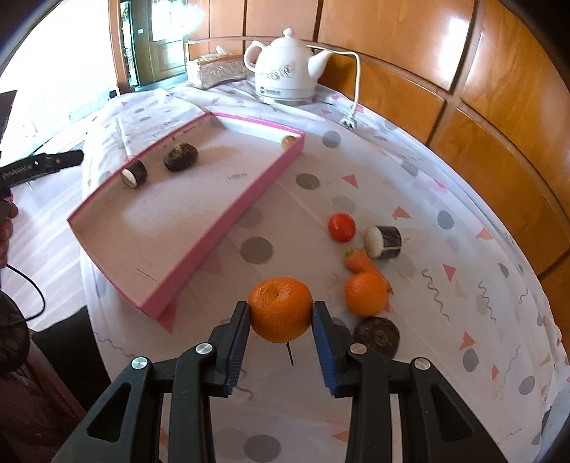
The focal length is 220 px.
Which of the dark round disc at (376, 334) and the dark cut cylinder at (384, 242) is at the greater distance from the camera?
Probably the dark cut cylinder.

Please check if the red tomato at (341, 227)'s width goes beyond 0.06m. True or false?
False.

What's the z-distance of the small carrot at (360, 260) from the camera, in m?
0.195m.

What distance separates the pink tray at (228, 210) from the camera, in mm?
Close to 189mm.

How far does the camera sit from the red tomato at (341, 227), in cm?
About 21.1cm from the camera.

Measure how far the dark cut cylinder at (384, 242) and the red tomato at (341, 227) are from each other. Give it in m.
Around 0.045m, point to point.

